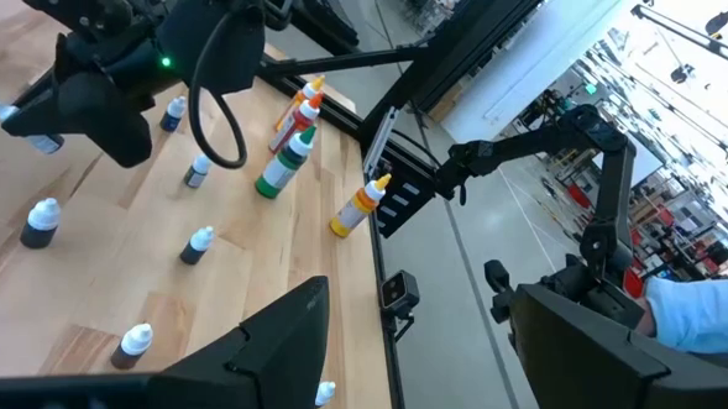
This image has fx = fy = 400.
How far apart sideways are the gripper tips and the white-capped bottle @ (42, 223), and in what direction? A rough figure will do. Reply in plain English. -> To line the gripper up with the white-capped bottle @ (42, 223), it needs to move 26cm left.
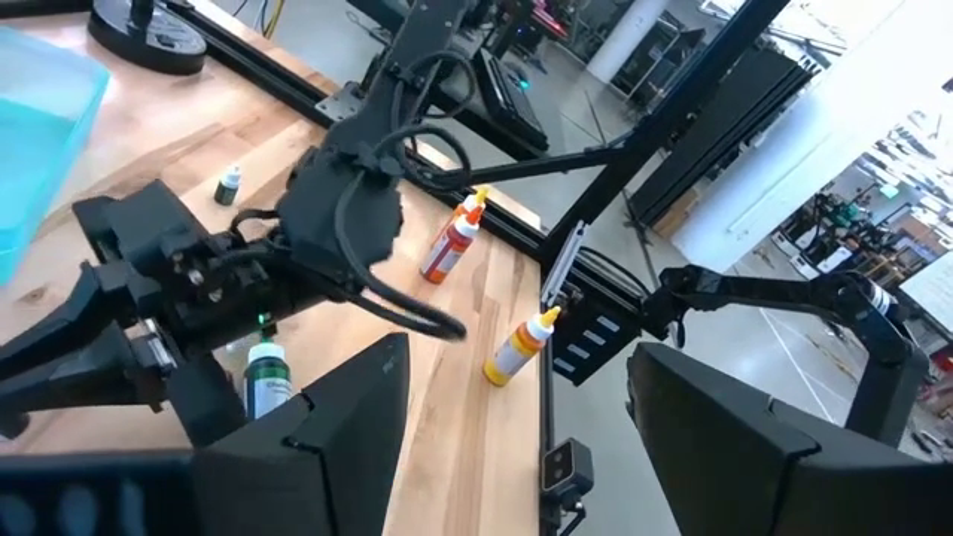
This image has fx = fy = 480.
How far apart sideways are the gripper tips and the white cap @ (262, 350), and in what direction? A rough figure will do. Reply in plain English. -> To line the gripper up with the white cap @ (262, 350), it needs to move 18cm left.
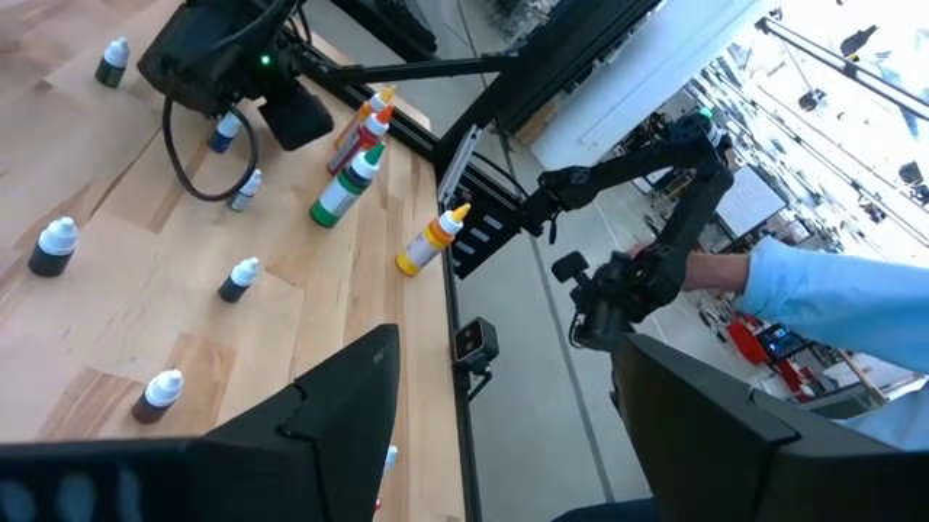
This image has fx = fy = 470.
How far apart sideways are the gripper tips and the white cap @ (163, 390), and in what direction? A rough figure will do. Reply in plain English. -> To line the gripper up with the white cap @ (163, 390), it needs to move 19cm left.
